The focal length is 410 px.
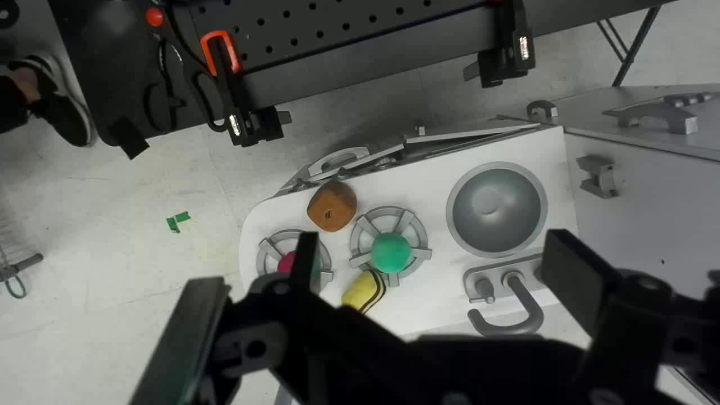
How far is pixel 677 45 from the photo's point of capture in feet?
3.33

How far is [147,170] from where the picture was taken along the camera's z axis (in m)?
1.17

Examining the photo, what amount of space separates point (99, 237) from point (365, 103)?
87.5 cm

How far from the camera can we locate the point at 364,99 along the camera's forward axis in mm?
1093

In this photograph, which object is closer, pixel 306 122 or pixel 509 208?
pixel 509 208

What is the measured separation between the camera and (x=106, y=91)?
20.95 inches

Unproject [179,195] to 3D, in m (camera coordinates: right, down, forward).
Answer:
(-0.518, -0.024, 1.181)

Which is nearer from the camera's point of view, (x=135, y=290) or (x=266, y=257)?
(x=266, y=257)

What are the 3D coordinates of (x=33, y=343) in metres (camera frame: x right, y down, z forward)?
(-1.048, 0.448, 1.324)

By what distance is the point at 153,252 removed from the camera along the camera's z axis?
4.026 ft

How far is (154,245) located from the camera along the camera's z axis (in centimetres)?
122.2

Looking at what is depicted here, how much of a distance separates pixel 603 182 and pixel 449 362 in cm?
56.4

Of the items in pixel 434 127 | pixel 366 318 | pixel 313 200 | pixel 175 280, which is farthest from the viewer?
pixel 175 280

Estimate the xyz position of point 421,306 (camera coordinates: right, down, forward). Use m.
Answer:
(0.108, 0.184, 0.740)

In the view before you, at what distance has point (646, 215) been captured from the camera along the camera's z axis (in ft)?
1.64

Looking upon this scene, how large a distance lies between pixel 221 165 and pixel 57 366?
2.926 feet

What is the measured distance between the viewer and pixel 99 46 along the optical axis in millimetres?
520

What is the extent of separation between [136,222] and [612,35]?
1366 mm

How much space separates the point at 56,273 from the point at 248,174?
68.4 centimetres

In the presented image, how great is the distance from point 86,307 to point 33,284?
0.17 meters

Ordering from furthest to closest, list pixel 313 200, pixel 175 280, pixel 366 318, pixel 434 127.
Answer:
pixel 175 280
pixel 434 127
pixel 313 200
pixel 366 318

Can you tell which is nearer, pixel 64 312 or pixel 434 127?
pixel 434 127

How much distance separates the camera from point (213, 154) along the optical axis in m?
1.15
